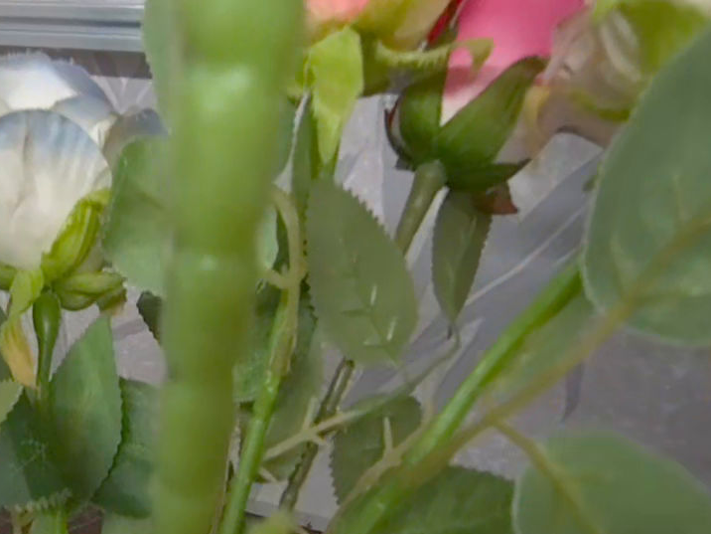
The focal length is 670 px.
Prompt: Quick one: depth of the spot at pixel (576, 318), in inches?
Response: Around 5 in.

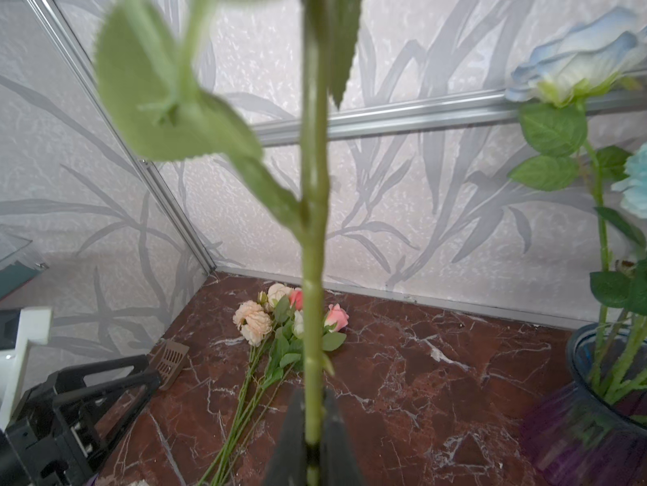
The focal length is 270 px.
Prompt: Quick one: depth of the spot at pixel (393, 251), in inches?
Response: Around 24 in.

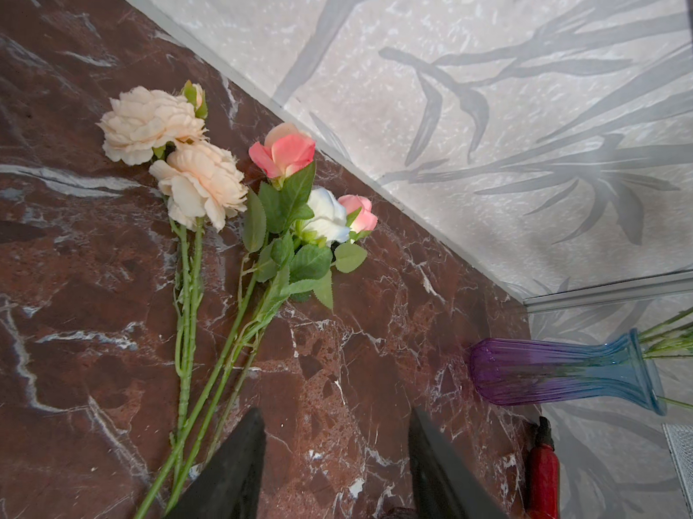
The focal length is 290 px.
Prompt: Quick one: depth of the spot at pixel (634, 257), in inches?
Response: Around 25 in.

